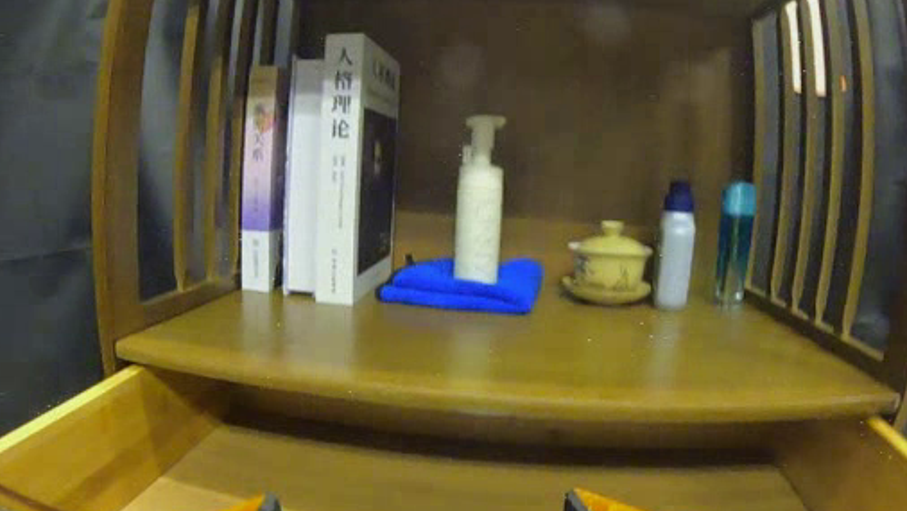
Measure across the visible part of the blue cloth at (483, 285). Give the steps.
True span ≈ 14.8 cm
Edge pixels: (384, 285), (540, 285)
Span in the image = 540 - 384 = 156 px
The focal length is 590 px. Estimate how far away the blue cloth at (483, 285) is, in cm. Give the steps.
Distance = focal length × true span / span in the image = 590 × 14.8 / 156 = 56.0 cm
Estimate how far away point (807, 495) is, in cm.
33.5
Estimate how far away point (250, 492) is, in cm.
38.3
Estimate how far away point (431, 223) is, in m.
0.687
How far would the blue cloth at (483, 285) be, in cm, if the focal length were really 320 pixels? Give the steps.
Distance = focal length × true span / span in the image = 320 × 14.8 / 156 = 30.4 cm
